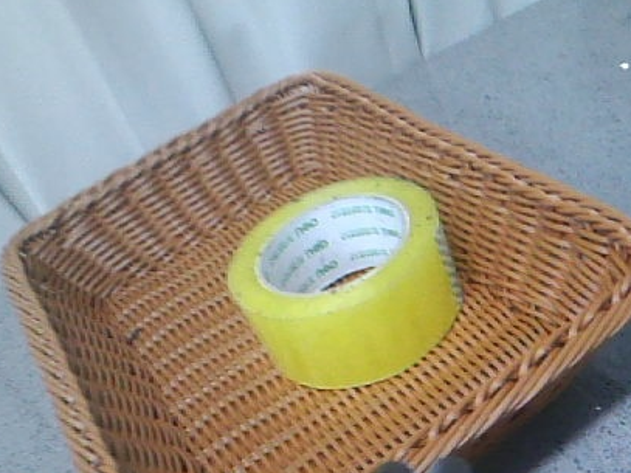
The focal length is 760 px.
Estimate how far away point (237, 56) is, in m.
0.583
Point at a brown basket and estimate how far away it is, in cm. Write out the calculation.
Location: (225, 470)
Edges: (74, 455), (532, 173)
Span in pixels = √((532 - 74)² + (455 - 173)²) = 538 px
Real span ≈ 23.4 cm
Depth = focal length × real span / span in pixels = 760 × 23.4 / 538 = 33.1 cm
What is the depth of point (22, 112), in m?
0.520
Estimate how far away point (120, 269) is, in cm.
48.4
